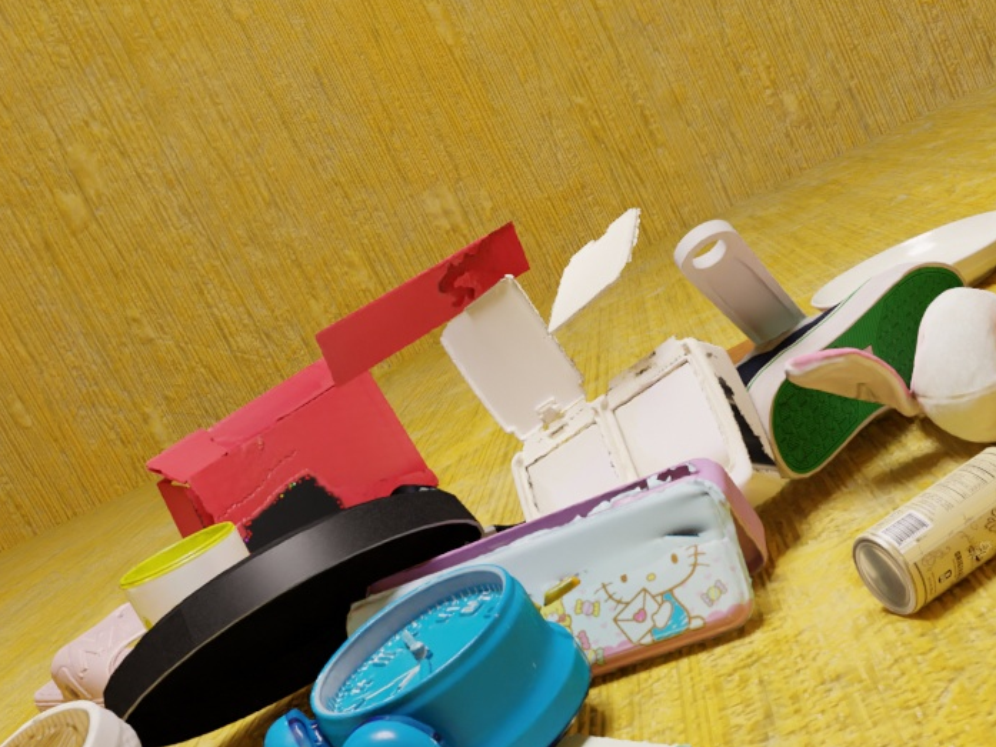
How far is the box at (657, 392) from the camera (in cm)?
71.4
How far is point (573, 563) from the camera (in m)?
0.61
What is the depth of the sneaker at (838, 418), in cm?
78.6
